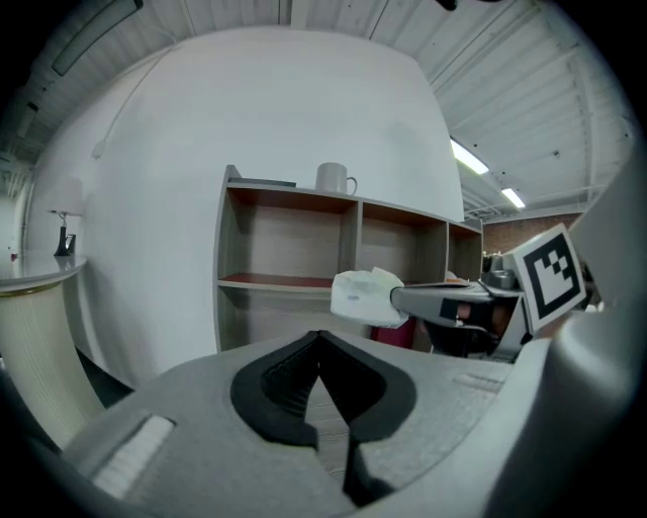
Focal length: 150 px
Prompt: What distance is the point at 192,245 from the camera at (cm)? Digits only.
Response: 38.5

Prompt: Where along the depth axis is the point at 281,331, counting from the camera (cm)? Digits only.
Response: 44.2

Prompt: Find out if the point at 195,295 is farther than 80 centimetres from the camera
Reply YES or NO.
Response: NO

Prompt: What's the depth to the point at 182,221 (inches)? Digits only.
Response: 14.8

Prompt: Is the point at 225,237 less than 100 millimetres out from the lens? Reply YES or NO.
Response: NO

